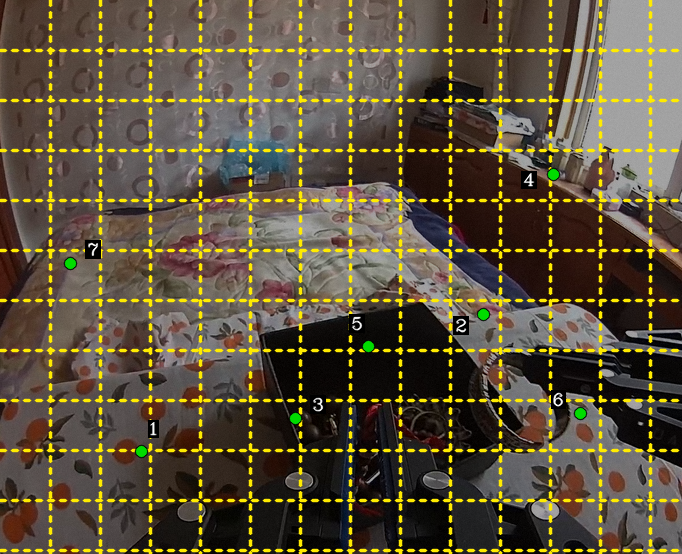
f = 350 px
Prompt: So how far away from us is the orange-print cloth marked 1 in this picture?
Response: 0.193 m

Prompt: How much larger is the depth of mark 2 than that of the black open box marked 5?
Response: 0.562 m

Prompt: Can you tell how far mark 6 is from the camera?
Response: 0.245 m

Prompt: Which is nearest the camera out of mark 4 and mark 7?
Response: mark 7

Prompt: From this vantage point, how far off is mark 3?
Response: 0.217 m

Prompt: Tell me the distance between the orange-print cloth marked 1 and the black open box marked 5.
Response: 0.186 m

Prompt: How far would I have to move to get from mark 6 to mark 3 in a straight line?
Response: 0.253 m

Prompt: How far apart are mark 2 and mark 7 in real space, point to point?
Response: 1.189 m

